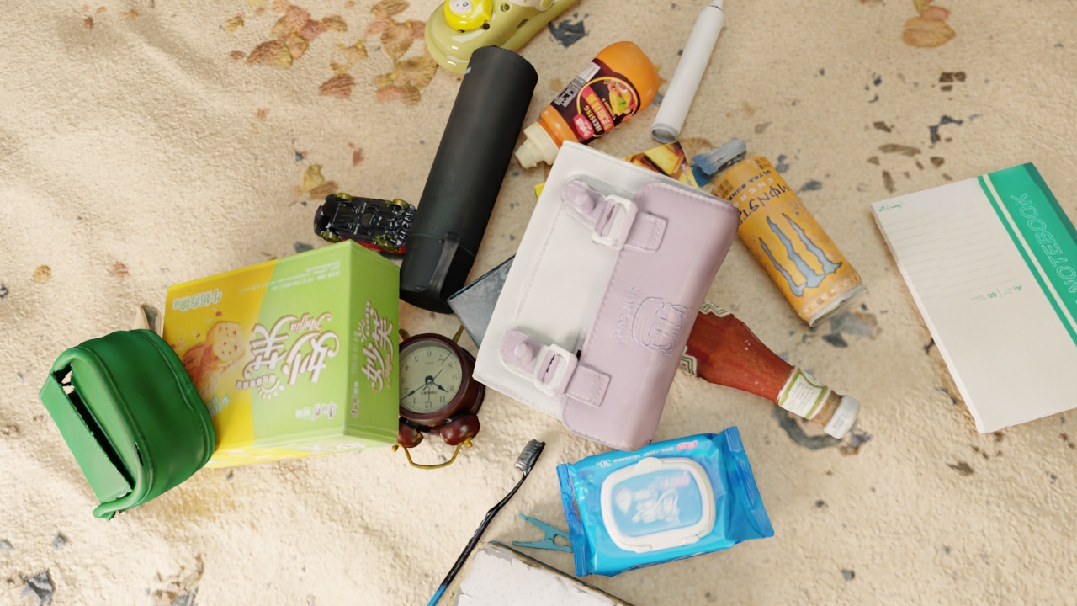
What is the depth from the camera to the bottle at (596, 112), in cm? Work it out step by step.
Opposite edges: (525, 169), (643, 52)
True span across the view ≈ 15.5 cm
Apparent span = √((643 - 525)² + (169 - 52)²) = 166 px
Focal length ≈ 770 px
Depth = focal length · true span / apparent span = 770 · 15.5 / 166 = 71.9 cm
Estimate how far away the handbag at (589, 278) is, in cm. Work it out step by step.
Opposite edges: (674, 179), (571, 433)
True span across the view ≈ 20.9 cm
Apparent span = √((674 - 571)² + (433 - 179)²) = 274 px
Depth = focal length · true span / apparent span = 770 · 20.9 / 274 = 58.7 cm
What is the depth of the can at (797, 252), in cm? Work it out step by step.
Opposite edges: (730, 167), (839, 309)
True span across the view ≈ 15.2 cm
Apparent span = √((839 - 730)² + (309 - 167)²) = 179 px
Depth = focal length · true span / apparent span = 770 · 15.2 / 179 = 65.4 cm
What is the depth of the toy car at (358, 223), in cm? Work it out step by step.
Opposite edges: (316, 210), (409, 229)
True span across the view ≈ 8.9 cm
Apparent span = √((409 - 316)² + (229 - 210)²) = 95 px
Depth = focal length · true span / apparent span = 770 · 8.9 / 95 = 72.1 cm
